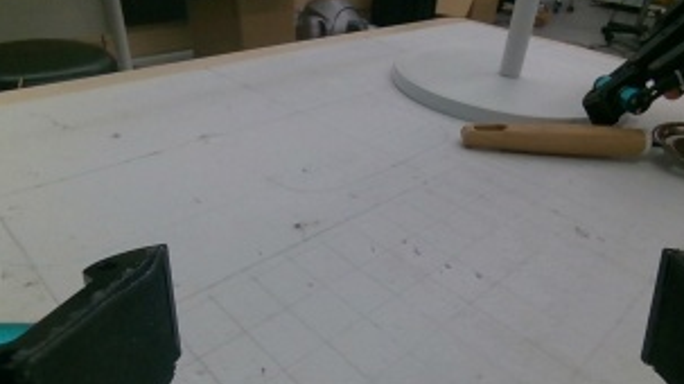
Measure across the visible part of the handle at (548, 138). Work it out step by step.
Real span: about 12.5 cm
Opposite edges: (461, 135), (646, 142)
Span in the image = sqrt((646 - 461)^2 + (142 - 135)^2) = 185 px
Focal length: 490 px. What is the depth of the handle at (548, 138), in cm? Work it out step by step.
Distance from the camera = focal length * real span / span in the image = 490 * 12.5 / 185 = 33.1 cm
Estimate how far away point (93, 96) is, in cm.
36.9
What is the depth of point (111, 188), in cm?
26.1
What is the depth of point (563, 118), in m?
0.363
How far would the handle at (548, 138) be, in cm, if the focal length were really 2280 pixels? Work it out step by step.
Distance from the camera = focal length * real span / span in the image = 2280 * 12.5 / 185 = 154.1 cm
